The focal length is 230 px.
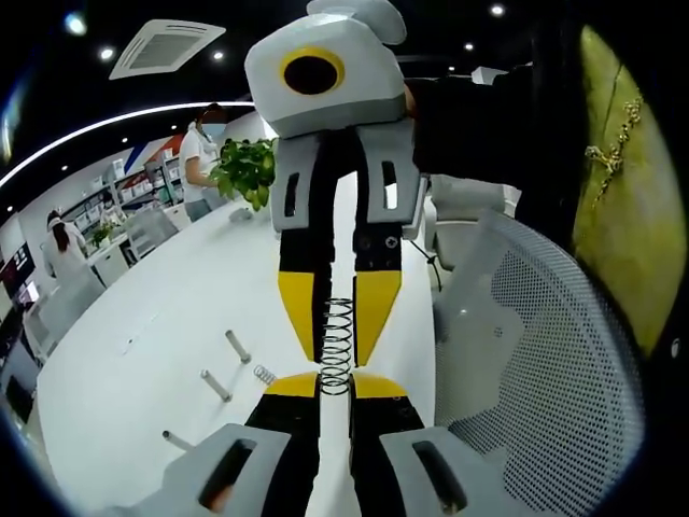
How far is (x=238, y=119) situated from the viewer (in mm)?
4609

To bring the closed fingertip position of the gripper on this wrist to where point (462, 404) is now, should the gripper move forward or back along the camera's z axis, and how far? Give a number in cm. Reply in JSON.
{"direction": "forward", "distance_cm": 7.7}

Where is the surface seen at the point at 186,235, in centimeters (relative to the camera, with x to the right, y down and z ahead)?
(-75.0, -16.3, 93.7)

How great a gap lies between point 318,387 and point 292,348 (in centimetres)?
22.6

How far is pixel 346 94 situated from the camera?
8.4cm

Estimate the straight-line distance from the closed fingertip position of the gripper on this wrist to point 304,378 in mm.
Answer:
28

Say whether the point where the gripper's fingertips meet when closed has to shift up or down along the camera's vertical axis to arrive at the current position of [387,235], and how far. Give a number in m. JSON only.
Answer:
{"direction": "up", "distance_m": 0.074}

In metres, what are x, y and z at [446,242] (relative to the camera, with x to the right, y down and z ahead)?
(0.549, -0.131, 1.075)

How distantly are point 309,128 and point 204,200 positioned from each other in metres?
1.536

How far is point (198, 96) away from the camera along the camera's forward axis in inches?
115.14

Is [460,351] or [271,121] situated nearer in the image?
[271,121]

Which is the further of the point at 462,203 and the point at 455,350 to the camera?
the point at 462,203

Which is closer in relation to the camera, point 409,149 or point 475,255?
point 409,149

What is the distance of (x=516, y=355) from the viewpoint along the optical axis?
16.5 cm

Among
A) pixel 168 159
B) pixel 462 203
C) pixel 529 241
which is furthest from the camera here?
pixel 168 159

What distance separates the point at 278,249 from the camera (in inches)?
23.17

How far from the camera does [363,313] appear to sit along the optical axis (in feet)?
0.330

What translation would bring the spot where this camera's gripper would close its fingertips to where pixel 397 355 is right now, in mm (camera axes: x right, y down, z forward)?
(70, 51, 149)

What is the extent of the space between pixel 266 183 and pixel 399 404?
0.788 metres

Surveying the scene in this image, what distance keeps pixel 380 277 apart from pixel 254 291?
1.273ft

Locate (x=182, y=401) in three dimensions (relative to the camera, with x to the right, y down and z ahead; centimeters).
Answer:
(-22.2, 18.8, 22.5)

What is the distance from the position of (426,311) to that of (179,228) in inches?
125.79

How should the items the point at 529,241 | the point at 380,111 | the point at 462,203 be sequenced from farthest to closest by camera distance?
the point at 462,203
the point at 529,241
the point at 380,111

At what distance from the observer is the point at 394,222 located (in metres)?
0.102

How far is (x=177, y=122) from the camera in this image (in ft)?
11.708

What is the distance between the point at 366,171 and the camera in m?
0.110

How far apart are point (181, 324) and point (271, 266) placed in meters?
0.246
